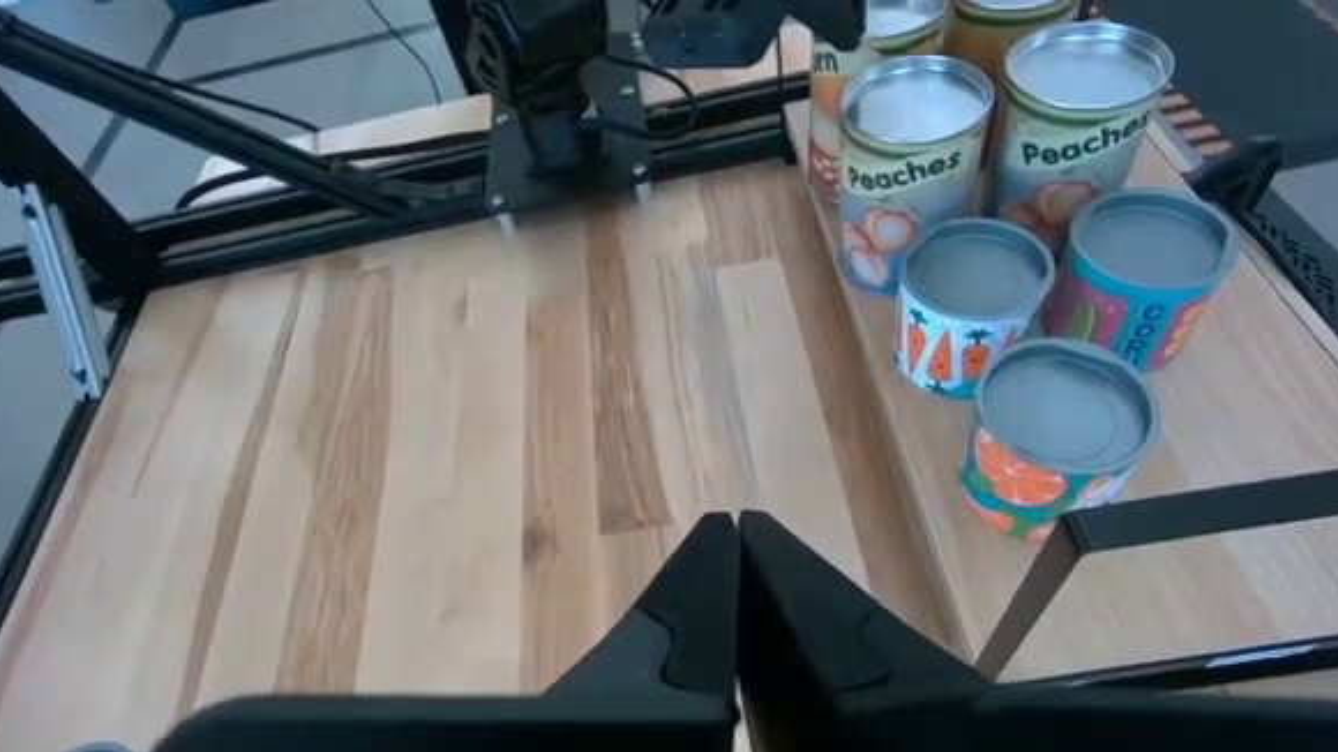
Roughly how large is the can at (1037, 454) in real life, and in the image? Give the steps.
Actual size ≈ 8.4 cm
Edges: (990, 525), (1108, 351)
Apparent size = √((1108 - 990)² + (525 - 351)²) = 210 px
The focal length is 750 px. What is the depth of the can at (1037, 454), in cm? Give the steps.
Distance = focal length · actual size / apparent size = 750 · 8.4 / 210 = 30.0 cm
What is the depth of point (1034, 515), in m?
0.299
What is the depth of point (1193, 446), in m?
0.328
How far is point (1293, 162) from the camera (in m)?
1.548
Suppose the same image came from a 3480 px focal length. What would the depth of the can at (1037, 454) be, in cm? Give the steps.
Distance = focal length · actual size / apparent size = 3480 · 8.4 / 210 = 139.2 cm
